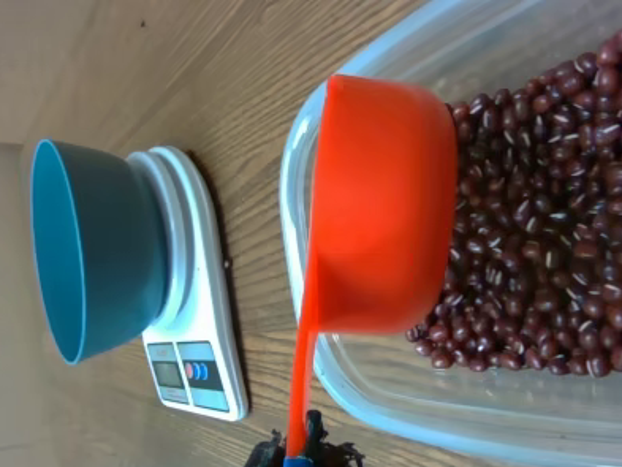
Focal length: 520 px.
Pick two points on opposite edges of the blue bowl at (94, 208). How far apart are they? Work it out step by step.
Physical size: about 13.7 cm
Edge pixels: (86, 150), (114, 347)
Size in pixels = sqrt((114 - 86)^2 + (347 - 150)^2) = 199 px
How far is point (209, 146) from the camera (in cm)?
38.9
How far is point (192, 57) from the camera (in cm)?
39.8
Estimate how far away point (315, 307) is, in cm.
10.4
